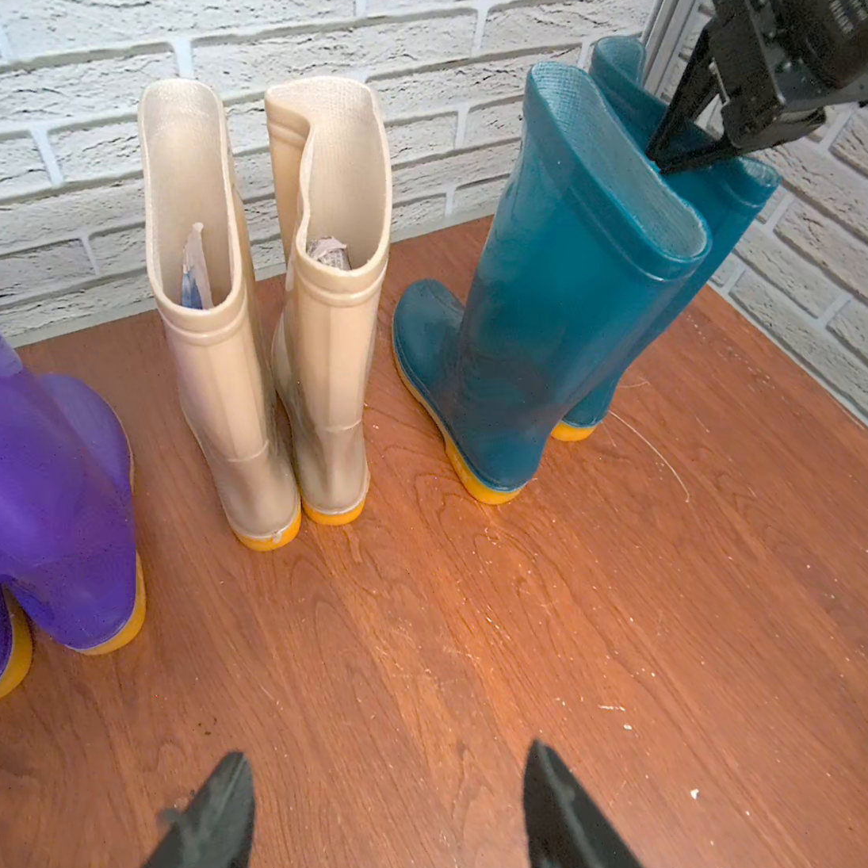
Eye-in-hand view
What's the camera's distance to the beige boot @ (x=185, y=141)?
A. 29.2 centimeters
B. 59.5 centimeters
A
Left or right: which way must the jaws travel to line up with the beige boot @ (x=185, y=141)?
A. right
B. left
B
